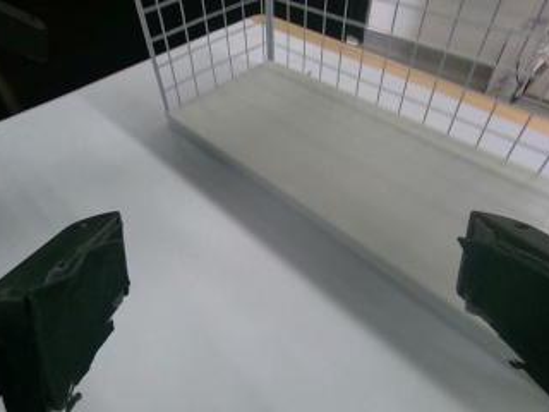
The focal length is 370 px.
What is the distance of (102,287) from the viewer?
0.08 m

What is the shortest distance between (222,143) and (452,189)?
198mm

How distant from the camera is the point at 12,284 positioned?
0.06 m

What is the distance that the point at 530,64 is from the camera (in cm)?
140.1

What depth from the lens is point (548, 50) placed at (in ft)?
4.37

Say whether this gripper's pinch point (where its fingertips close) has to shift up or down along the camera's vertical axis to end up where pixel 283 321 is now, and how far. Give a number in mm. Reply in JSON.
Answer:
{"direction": "down", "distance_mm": 67}

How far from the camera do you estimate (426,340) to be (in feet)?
0.76

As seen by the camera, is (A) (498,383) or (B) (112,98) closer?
(A) (498,383)

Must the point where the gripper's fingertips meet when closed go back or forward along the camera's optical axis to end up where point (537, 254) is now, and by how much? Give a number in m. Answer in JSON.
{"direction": "back", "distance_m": 0.040}

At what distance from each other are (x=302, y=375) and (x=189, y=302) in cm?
8.9

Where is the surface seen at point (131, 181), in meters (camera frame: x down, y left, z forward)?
(-0.023, 0.131, 0.336)

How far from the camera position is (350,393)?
212mm

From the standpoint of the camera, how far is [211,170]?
0.34m

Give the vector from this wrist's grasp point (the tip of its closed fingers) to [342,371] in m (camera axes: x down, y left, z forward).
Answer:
(0.089, -0.035, 0.107)

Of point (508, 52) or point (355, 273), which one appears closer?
point (355, 273)

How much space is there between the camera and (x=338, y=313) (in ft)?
0.80

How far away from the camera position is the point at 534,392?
20.9 centimetres

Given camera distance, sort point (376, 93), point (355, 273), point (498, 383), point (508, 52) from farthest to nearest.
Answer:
point (508, 52) → point (376, 93) → point (355, 273) → point (498, 383)

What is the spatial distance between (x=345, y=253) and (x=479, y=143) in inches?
6.65

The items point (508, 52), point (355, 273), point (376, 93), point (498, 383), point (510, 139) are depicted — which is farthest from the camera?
point (508, 52)

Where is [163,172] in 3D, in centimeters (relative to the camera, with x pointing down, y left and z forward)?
(-3.1, 10.3, 34.2)

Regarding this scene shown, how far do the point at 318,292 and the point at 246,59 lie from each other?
13.23 inches

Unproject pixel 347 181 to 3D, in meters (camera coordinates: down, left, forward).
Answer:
(-0.020, -0.059, 0.304)

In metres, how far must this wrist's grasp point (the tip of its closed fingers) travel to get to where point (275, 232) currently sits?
0.18

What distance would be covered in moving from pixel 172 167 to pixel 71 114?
0.17m

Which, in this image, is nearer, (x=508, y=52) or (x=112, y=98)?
(x=112, y=98)

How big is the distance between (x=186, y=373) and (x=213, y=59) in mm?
391
